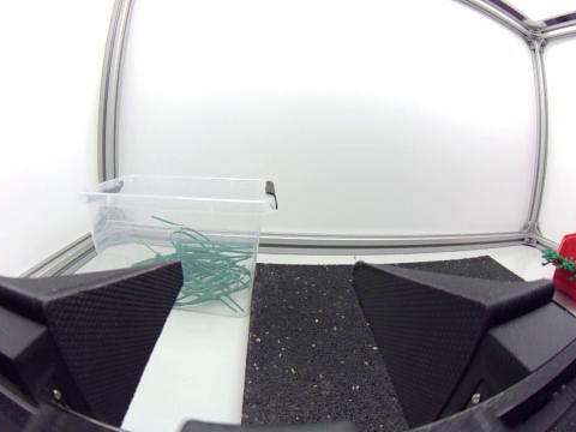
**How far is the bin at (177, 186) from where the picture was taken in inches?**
Around 18.4 inches.

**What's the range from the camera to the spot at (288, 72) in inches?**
Around 21.3 inches.

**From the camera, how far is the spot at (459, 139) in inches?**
Around 24.4 inches.

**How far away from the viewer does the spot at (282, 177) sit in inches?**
Around 23.9 inches.

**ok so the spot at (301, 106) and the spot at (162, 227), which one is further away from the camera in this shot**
The spot at (301, 106).

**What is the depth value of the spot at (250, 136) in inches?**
Around 22.6 inches.

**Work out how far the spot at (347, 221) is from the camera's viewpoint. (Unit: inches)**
Around 25.7 inches.

